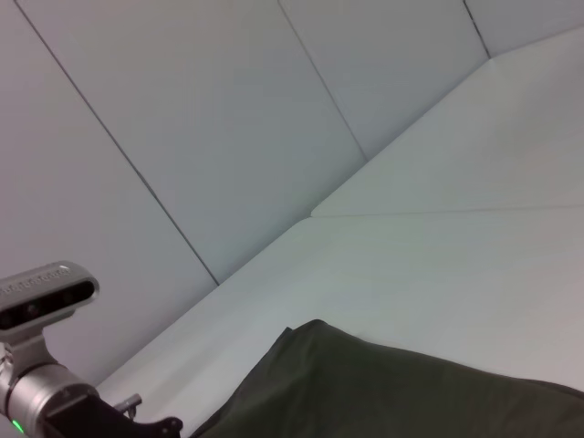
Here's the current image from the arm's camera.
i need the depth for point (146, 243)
90.1cm
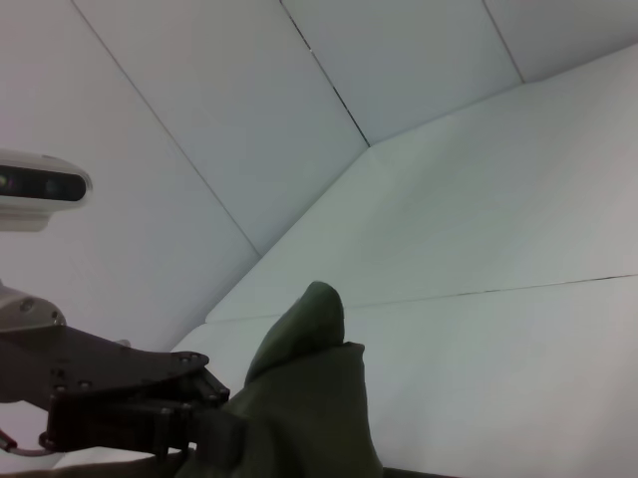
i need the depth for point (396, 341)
61.1cm
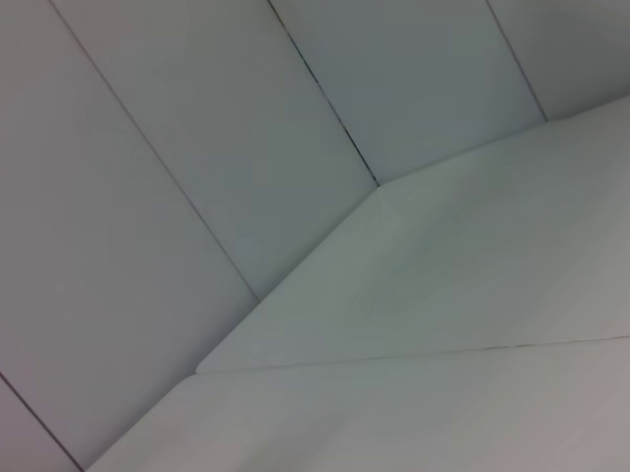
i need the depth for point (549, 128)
99.3cm
